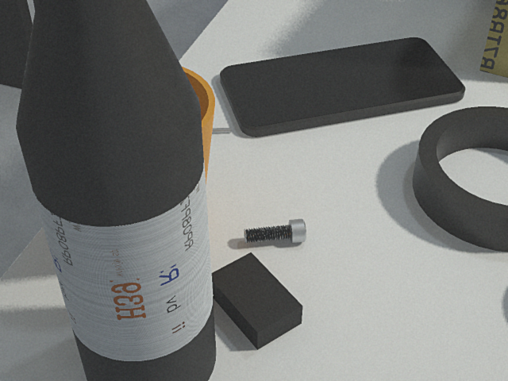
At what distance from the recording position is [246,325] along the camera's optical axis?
33.6cm

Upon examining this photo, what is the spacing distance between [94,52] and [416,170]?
9.67 inches

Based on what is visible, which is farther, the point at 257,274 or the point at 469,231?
the point at 469,231

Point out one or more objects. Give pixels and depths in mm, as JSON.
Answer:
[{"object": "bolt", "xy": [279, 232], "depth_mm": 380}, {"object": "phone", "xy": [338, 86], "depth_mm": 477}]

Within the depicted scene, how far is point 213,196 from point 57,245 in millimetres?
167

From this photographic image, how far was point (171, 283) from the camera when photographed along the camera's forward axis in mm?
263

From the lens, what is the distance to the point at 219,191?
0.415 m

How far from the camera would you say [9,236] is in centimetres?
154.6

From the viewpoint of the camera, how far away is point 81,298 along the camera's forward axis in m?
0.266

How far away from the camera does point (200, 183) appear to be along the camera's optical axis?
9.91 inches

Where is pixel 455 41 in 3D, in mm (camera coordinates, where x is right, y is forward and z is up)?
(146, 532, 108)

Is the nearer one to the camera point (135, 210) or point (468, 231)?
point (135, 210)

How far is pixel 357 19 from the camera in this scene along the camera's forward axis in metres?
0.556

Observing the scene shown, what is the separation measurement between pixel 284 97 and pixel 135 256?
24.5cm

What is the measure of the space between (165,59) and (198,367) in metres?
0.145

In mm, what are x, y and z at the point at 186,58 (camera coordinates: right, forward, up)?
(-47, 517, 93)

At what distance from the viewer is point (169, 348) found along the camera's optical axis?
286mm

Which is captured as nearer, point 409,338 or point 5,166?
point 409,338
